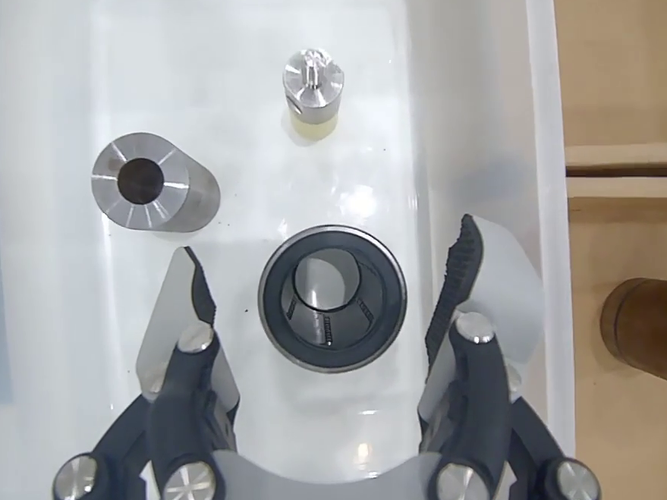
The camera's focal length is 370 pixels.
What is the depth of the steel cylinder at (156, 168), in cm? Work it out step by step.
True size ≈ 3.7 cm
Endpoints: (153, 230), (158, 135)
Size in the image = √((158 - 153)² + (230 - 135)²) = 95 px
Distance from the camera = focal length × true size / size in the image = 370 × 3.7 / 95 = 14.4 cm
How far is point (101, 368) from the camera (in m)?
0.19
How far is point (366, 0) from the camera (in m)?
0.20
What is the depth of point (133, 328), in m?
0.19
